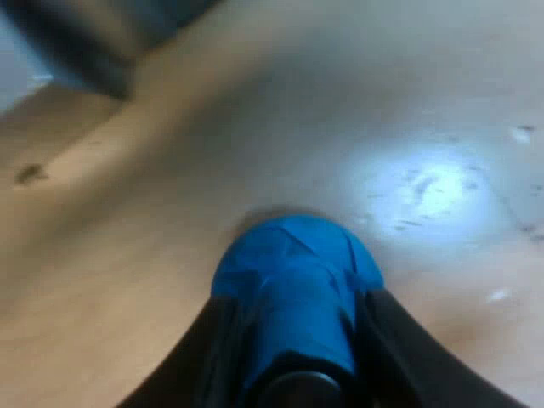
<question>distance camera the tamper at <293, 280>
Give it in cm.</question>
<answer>That's 11 cm.</answer>
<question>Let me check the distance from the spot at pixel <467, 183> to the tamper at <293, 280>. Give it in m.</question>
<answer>Just about 0.08 m.</answer>
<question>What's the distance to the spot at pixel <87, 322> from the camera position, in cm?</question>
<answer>Roughly 17 cm.</answer>
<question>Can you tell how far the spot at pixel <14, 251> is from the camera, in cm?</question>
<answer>17 cm.</answer>
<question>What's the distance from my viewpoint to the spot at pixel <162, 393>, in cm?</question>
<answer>That's 8 cm.</answer>
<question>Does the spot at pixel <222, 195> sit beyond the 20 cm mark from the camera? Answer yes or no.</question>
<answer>no</answer>
